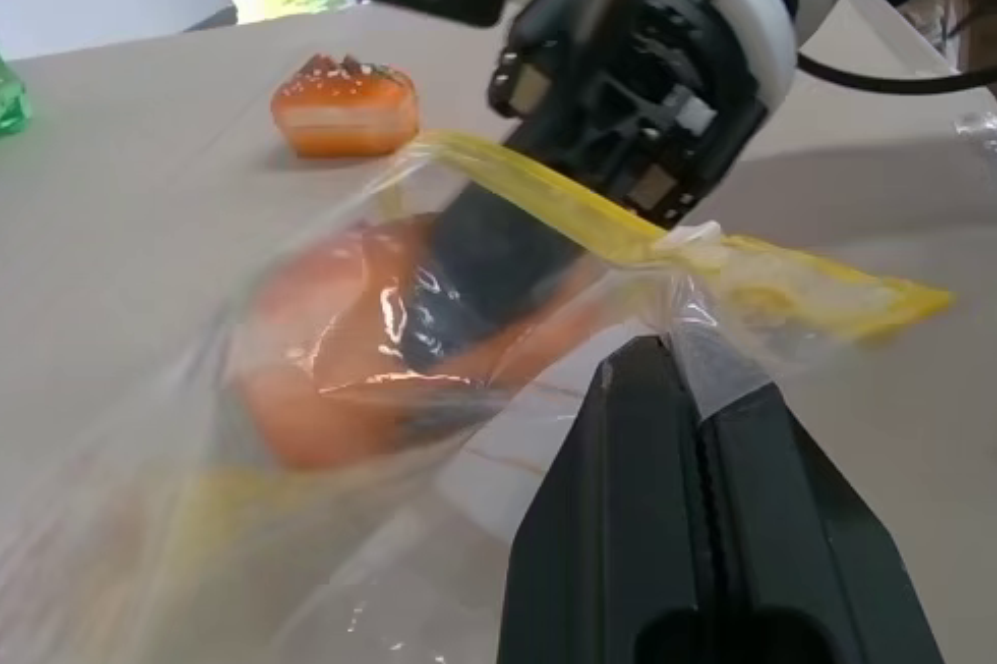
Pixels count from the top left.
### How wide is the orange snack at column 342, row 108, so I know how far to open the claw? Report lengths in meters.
0.047 m

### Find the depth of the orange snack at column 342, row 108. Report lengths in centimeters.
38.7 cm

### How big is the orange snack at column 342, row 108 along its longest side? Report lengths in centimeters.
7.2 cm

